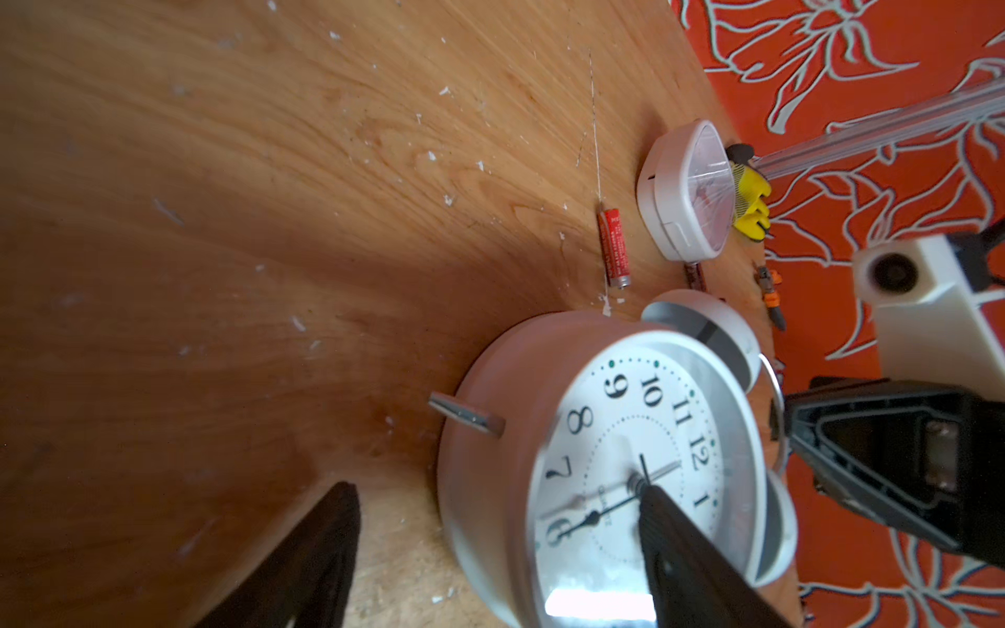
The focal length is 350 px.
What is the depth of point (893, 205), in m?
0.59
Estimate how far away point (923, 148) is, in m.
0.58
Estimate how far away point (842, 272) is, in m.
0.62
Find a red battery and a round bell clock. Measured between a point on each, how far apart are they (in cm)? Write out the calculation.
Red battery: at (609, 216), depth ≈ 22.8 cm
Round bell clock: at (594, 402), depth ≈ 11.7 cm
Offset across the image ≈ 9.1 cm
Depth offset = 22.8 − 11.7 = 11.1 cm
Straight-line distance = √(offset across the image² + depth offset²) = √(9.1² + 11.1²) = 14.4 cm
